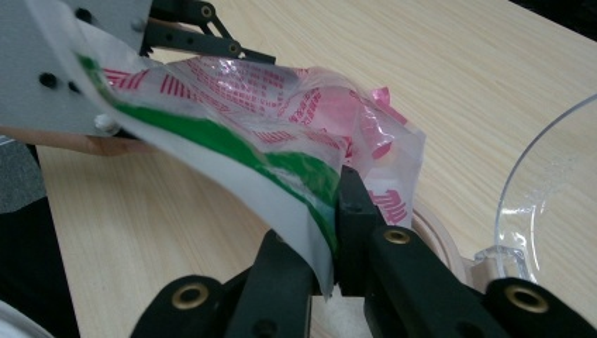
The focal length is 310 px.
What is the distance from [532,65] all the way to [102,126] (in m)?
0.428

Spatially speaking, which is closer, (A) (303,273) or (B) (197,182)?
(A) (303,273)

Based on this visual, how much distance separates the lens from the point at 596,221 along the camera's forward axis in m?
0.236

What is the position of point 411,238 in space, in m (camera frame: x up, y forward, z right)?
(-0.016, 0.071, 0.027)

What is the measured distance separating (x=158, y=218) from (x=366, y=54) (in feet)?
0.921

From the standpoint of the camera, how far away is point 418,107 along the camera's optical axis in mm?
305

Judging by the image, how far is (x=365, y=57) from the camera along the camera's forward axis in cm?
35.1

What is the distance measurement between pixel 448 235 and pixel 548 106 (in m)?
0.277

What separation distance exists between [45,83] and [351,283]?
4.17 inches

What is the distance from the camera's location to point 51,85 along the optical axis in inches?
3.63

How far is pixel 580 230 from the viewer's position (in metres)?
0.232

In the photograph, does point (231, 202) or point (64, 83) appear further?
point (231, 202)

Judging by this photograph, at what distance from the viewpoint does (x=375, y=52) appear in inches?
14.00

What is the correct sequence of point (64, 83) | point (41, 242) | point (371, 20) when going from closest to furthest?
point (64, 83) < point (41, 242) < point (371, 20)

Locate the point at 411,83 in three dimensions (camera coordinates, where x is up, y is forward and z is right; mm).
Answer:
(91, 325, 121)

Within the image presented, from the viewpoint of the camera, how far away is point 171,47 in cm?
15.7

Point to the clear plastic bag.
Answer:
(282, 133)

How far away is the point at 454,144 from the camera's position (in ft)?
0.912
